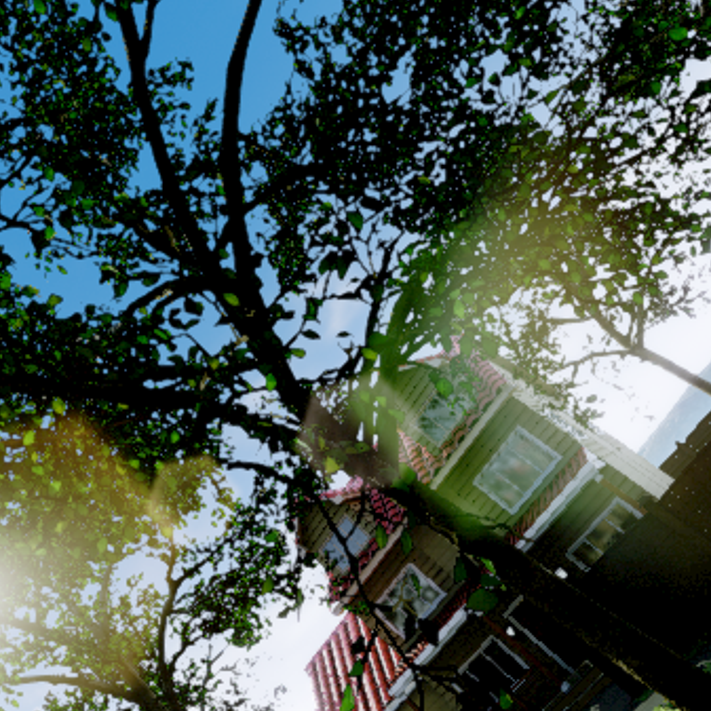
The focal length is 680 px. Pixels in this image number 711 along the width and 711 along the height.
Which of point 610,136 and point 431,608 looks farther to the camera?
point 431,608

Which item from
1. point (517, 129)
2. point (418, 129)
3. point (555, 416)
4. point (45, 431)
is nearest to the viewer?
point (45, 431)

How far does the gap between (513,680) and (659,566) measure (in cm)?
754

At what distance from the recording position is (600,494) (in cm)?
1775

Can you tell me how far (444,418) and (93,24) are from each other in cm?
1455

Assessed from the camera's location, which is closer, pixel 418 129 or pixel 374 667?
pixel 418 129

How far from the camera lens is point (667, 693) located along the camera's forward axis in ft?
30.2

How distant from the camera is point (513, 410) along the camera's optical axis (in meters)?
18.8

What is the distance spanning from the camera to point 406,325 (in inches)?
388

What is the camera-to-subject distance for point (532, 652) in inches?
705

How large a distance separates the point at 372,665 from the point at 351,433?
13.7 meters

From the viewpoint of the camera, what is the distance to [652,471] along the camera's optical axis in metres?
22.5

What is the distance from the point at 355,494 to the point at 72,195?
54.4 feet

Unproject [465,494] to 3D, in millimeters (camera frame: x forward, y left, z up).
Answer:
(19087, -2979, -4058)

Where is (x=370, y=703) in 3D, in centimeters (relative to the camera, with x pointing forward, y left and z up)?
(2032, -48, -1124)

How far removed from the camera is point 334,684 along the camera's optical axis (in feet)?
73.9

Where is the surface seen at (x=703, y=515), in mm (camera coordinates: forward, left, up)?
(12453, -6005, -2955)

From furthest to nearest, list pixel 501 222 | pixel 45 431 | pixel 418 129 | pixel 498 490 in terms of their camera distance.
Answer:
pixel 498 490 → pixel 418 129 → pixel 501 222 → pixel 45 431

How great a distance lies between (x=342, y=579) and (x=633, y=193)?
1386 cm

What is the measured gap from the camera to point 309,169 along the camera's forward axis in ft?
40.6

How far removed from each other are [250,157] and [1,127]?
17.4ft

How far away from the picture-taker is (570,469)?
1693 centimetres
